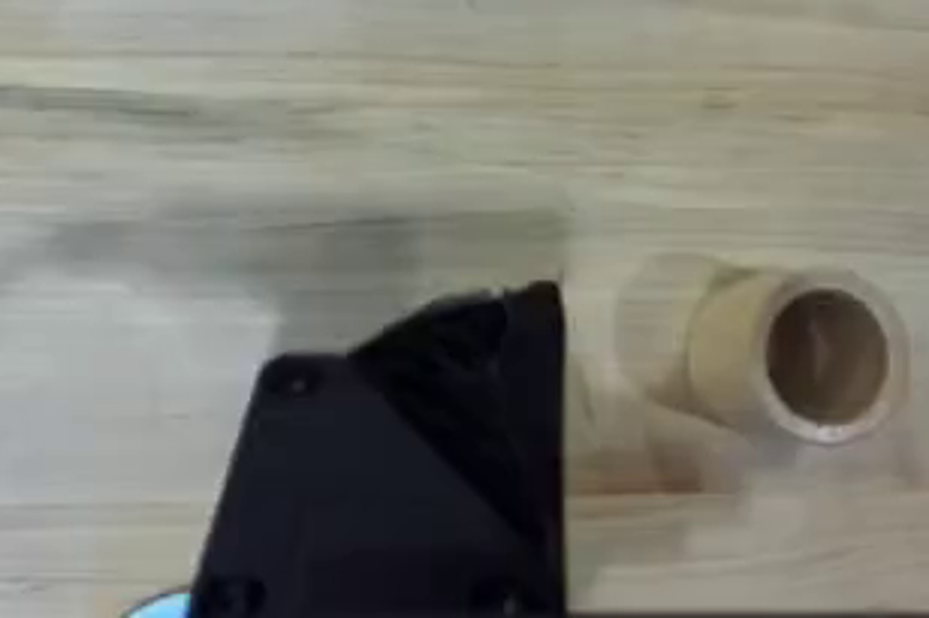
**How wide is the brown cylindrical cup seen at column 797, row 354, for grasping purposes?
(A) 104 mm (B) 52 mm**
(B) 52 mm

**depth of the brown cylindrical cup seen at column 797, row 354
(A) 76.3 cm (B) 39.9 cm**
(B) 39.9 cm

